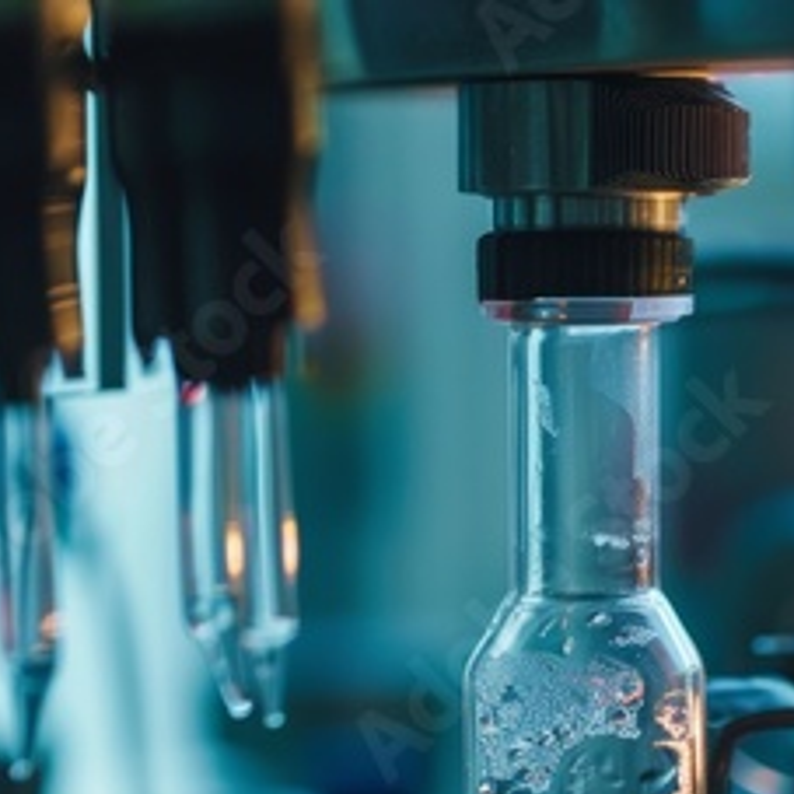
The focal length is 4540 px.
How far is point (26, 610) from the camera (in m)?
0.609
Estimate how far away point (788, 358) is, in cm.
91.6
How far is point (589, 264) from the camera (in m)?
0.538
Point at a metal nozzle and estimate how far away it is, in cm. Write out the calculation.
Location: (596, 180)
Edges: (494, 211), (746, 134)
Apparent size = √((746 - 494)² + (211 - 134)²) = 264 px
True size ≈ 3.1 cm
Distance = focal length · true size / apparent size = 4540 · 3.1 / 264 = 53.3 cm
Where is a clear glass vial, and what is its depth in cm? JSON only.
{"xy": [585, 746], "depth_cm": 56.5}
